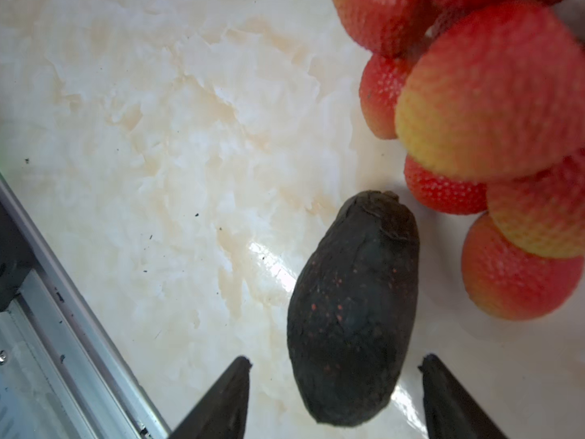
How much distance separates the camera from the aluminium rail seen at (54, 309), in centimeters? 20.0 centimeters.
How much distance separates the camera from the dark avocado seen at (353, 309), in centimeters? 9.3 centimeters.
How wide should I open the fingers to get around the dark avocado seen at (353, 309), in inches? 1.9 inches.
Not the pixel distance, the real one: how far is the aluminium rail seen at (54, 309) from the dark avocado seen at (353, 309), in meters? 0.242 meters.
